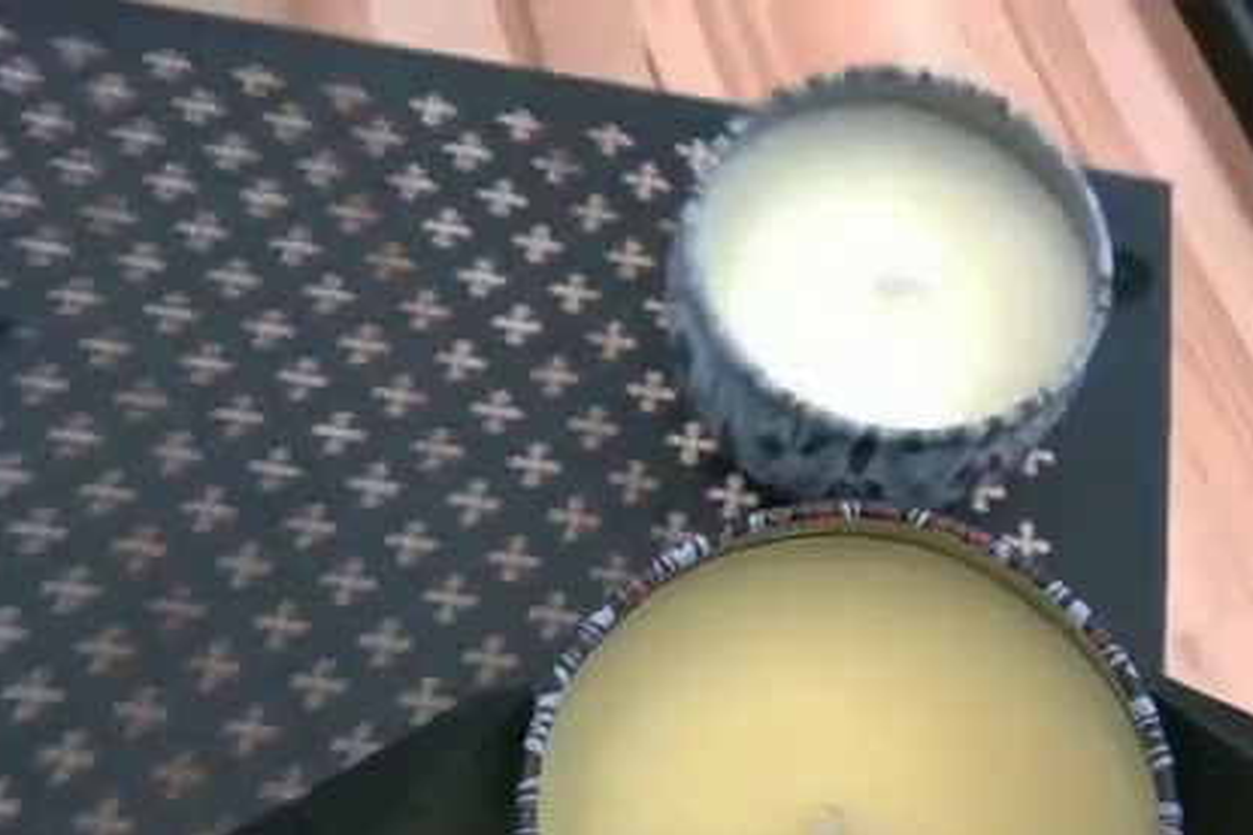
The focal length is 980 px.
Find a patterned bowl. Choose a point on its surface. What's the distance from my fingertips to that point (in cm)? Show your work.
Where the fingertips would meet: pixel (833, 719), depth ≈ 10.9 cm
Patterned bowl: pixel (824, 455), depth ≈ 13.0 cm
Forward = object depth − fingertip depth = 13.0 − 10.9 = 2.1 cm
Right of the fingertips ≈ 0.1 cm
Down from the fingertips ≈ -3.1 cm
Distance = √(forward² + right² + down²) = √(2.1² + 0.1² + (-3.1)²) = 3.7 cm
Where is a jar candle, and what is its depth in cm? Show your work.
Pixel: (891, 246)
Edges: (670, 285), (1109, 285)
Apparent size = 1109 − 670 = 439 px
Physical size ≈ 5.9 cm
Distance = focal length × physical size ÷ apparent size = 980 × 5.9 ÷ 439 = 13.2 cm
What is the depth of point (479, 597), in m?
0.151
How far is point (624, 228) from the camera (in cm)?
17.2
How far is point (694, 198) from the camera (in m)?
0.132
